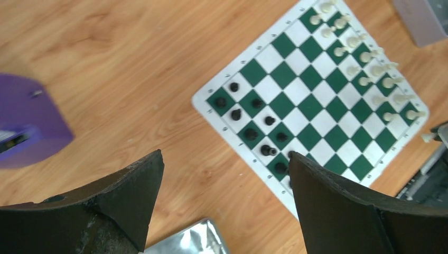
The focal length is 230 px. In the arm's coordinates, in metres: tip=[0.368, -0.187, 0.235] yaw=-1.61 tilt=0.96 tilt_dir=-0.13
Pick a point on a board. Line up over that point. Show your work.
Board: at (288, 71)
Going straight down, the gripper lands at: (206, 149)
Error right in the picture ≈ 0.139 m
Error up in the picture ≈ 0.136 m
Picture right, in the arm's axes = (cos(yaw), sin(yaw)) = (cos(-1.61), sin(-1.61)) = (-0.039, -0.999)
Picture up, in the arm's axes = (-sin(yaw), cos(yaw)) = (0.999, -0.039)
Move = error right × picture right + error up × picture up = 0.139 × (-0.039, -0.999) + 0.136 × (0.999, -0.039) = (0.130, -0.144) m
Target = tip + move = (0.368, -0.187) + (0.130, -0.144) = (0.498, -0.331) m
Distance to move = √(0.130² + (-0.144)²) = 0.194 m
Lined up to begin with (within 0.02 m)? 0.194 ≥ 0.02, so no
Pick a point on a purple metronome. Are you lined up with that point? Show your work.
Purple metronome: at (36, 134)
Going straight down, the gripper lands at: (206, 149)
Error right in the picture ≈ -0.207 m
Error up in the picture ≈ 0.015 m
Picture right, in the arm's axes = (cos(yaw), sin(yaw)) = (cos(-1.61), sin(-1.61)) = (-0.039, -0.999)
Picture up, in the arm's axes = (-sin(yaw), cos(yaw)) = (0.999, -0.039)
Move = error right × picture right + error up × picture up = -0.207 × (-0.039, -0.999) + 0.015 × (0.999, -0.039) = (0.023, 0.206) m
Target = tip + move = (0.368, -0.187) + (0.023, 0.206) = (0.391, 0.019) m
Distance to move = √(0.023² + 0.206²) = 0.207 m
Lined up (within 0.02 m)? 0.207 ≥ 0.02, so no
